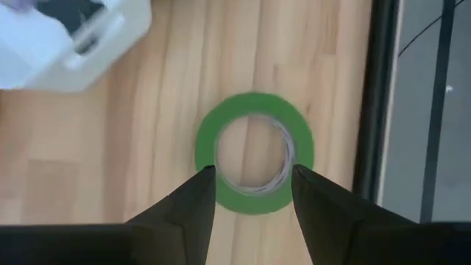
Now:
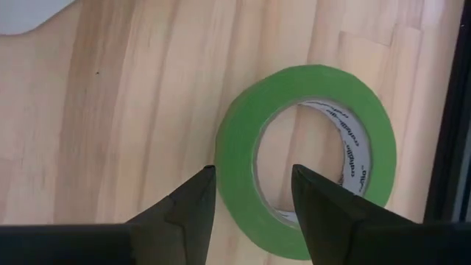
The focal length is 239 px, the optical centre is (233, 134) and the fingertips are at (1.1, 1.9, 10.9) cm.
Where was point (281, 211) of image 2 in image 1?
[240, 185]
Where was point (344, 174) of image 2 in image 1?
[285, 159]
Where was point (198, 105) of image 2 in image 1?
[182, 123]
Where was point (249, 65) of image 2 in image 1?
[213, 95]
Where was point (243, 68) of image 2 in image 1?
[209, 98]
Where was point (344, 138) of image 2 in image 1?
[283, 136]
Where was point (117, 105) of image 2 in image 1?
[133, 128]
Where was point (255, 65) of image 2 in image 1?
[217, 94]
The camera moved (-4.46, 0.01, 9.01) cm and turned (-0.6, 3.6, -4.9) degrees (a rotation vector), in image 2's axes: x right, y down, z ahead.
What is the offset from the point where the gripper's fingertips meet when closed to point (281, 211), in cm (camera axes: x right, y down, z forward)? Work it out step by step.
In image 1: (240, 185)
Lens distortion: small
Corrected for the turn = (240, 185) rotated by (0.6, -3.6, 4.9) degrees = (221, 182)
Parallax in x = 221 - 281 = -60 px
Pixels from centre = 221 - 233 = -12 px
Depth = (focal length * move right - pixels from centre * move ahead) / parallax = (239 * (-4.46) - (-12) * 9.01) / (-60) = (-1065.94 - (-108.12)) / (-60) = -957.82 / (-60) = 16.0 cm
Right of the camera = (x - centre x) * depth / focal length = (281 - 233) * 16.0 / 239 = 3.2 cm
Down from the camera = (y - centre y) * depth / focal length = (211 - 134) * 16.0 / 239 = 5.2 cm
From the fingertips = (right, down, depth) - fingertips = (3.2, 5.2, 16.0) - (1.1, 1.9, 10.9) = (2.1, 3.3, 5.1) cm
If I closed now, would that point be between the fingertips? no
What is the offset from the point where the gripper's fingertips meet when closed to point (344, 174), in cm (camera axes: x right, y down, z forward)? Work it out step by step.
In image 1: (285, 159)
Lens distortion: small
Corrected for the turn = (285, 159) rotated by (0.6, -3.6, 4.9) degrees = (267, 160)
Parallax in x = 267 - 344 = -77 px
Pixels from centre = 267 - 233 = 34 px
Depth = (focal length * move right - pixels from centre * move ahead) / parallax = (239 * (-4.46) - 34 * 9.01) / (-77) = (-1065.94 - 306.34) / (-77) = -1372.28 / (-77) = 17.8 cm
Right of the camera = (x - centre x) * depth / focal length = (344 - 233) * 17.8 / 239 = 8.3 cm
Down from the camera = (y - centre y) * depth / focal length = (174 - 134) * 17.8 / 239 = 3.0 cm
From the fingertips = (right, down, depth) - fingertips = (8.3, 3.0, 17.8) - (1.1, 1.9, 10.9) = (7.2, 1.1, 6.9) cm
If I closed now, would that point be between the fingertips? no
